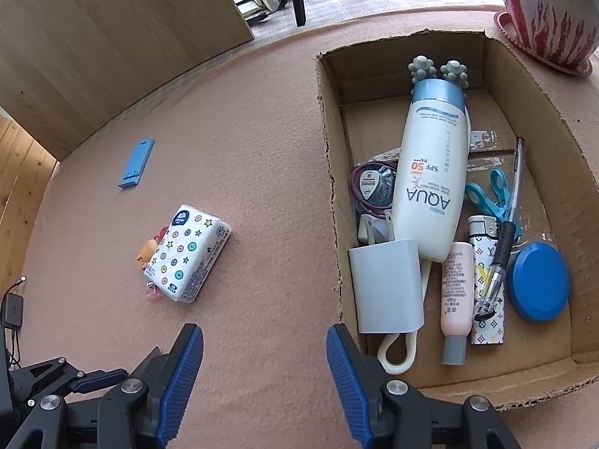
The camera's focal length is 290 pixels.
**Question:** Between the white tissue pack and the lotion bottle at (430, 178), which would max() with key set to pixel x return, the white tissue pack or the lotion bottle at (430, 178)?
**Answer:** the lotion bottle

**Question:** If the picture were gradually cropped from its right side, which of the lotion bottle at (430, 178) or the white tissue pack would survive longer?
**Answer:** the white tissue pack

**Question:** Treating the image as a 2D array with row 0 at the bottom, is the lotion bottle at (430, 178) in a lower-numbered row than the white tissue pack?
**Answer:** no

